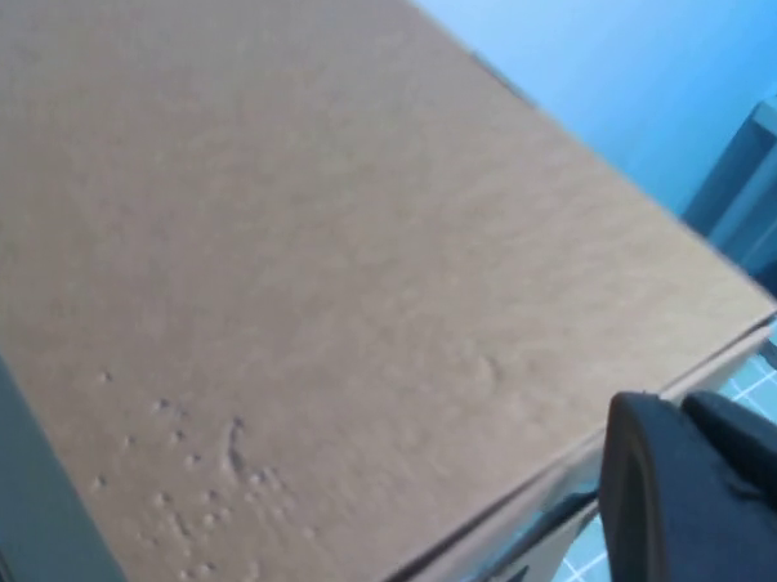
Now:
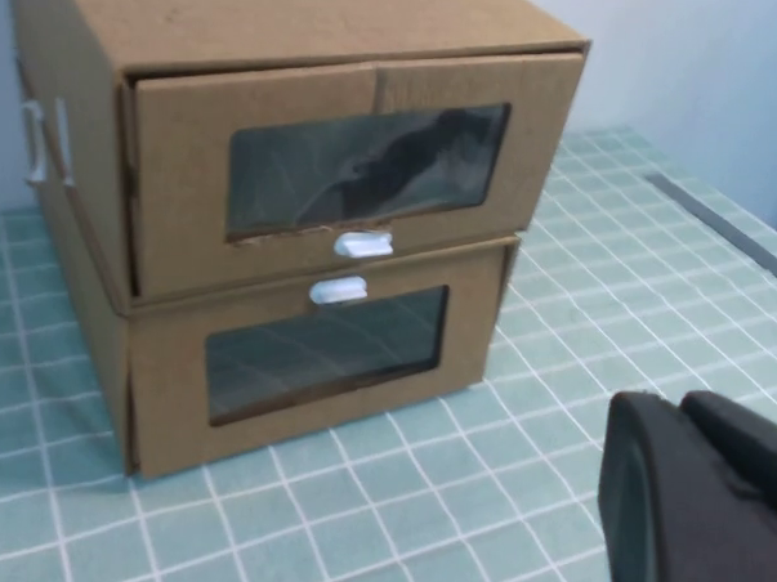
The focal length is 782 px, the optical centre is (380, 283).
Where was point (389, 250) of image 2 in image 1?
out of view
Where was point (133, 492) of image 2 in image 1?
out of view
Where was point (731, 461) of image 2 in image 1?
on the gripper
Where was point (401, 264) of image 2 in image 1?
out of view
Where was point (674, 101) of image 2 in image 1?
[611, 133]
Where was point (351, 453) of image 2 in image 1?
out of view
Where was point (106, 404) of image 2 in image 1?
out of view
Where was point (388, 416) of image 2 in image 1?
out of view
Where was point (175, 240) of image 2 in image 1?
out of view
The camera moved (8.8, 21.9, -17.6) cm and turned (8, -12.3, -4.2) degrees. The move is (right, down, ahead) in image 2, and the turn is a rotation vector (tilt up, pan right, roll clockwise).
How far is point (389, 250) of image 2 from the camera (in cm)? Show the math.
Same point in image 1: out of view, so can't triangulate
Estimated depth ≈ 48.3 cm
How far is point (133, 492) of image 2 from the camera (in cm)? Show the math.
Same point in image 1: out of view, so can't triangulate
Estimated depth ≈ 50.7 cm
